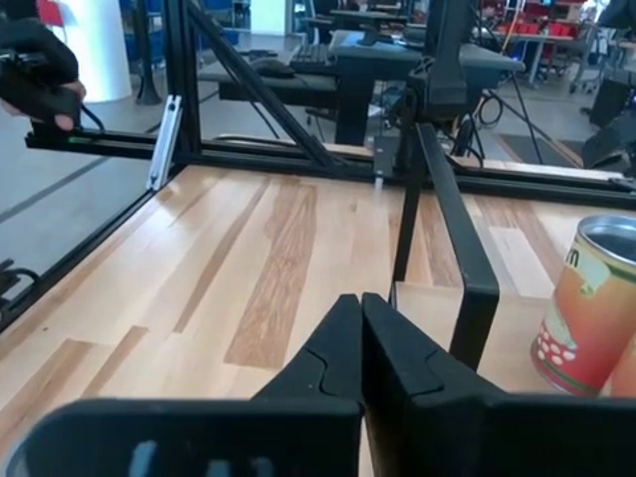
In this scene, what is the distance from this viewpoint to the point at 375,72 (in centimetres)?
105.1

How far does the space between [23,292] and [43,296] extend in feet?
0.054

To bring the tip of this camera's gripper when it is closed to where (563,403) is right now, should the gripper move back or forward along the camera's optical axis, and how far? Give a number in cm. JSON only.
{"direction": "back", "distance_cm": 7.4}

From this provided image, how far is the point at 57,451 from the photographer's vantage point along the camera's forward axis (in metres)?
0.036

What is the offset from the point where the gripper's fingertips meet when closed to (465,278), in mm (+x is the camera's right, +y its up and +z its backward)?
(38, 7, -28)

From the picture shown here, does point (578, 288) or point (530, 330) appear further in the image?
point (530, 330)

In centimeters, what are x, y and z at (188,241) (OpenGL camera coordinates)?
(-15.0, -0.4, -49.7)

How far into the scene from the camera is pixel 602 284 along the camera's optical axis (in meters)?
0.241

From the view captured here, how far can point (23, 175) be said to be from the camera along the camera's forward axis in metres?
2.752

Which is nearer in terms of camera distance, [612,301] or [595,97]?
[612,301]

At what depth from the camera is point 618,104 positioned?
4.557m

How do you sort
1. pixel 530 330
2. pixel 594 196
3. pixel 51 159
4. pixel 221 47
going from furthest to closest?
pixel 51 159
pixel 594 196
pixel 221 47
pixel 530 330

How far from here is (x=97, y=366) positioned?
32.4cm

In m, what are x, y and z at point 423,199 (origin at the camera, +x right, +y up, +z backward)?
(0.158, 0.059, -0.651)

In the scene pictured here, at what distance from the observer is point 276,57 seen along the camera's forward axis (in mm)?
1418

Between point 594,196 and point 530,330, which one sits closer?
point 530,330

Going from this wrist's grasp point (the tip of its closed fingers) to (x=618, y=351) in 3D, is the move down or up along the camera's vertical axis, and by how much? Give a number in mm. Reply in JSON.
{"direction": "down", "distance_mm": 46}

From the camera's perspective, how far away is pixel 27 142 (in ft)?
2.381

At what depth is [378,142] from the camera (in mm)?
779

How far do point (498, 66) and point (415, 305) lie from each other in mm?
848

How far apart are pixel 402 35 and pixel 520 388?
44.17 inches

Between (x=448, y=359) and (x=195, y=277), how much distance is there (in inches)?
15.56

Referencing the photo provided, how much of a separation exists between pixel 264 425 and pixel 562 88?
241.69 inches

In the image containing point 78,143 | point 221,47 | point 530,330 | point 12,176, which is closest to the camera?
point 530,330

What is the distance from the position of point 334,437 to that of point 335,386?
0.026 metres

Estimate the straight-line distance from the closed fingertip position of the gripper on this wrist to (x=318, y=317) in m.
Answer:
0.292

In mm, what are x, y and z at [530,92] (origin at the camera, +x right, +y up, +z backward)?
(2649, 1825, -5379)
